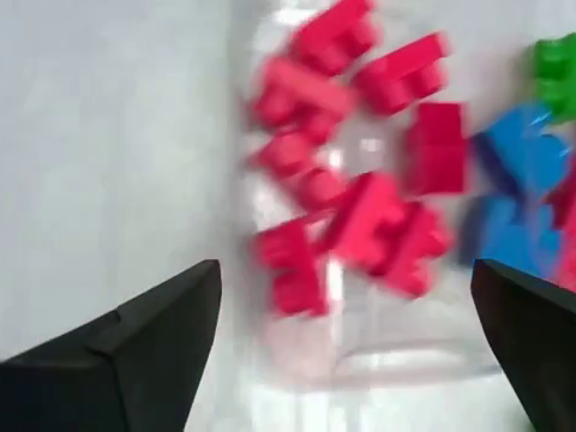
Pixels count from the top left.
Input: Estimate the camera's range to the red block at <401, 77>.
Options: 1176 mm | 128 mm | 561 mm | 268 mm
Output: 268 mm
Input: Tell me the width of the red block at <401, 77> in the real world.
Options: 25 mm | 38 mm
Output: 38 mm
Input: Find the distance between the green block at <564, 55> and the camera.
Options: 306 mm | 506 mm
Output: 306 mm
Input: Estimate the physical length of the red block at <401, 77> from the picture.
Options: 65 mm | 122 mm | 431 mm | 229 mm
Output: 65 mm
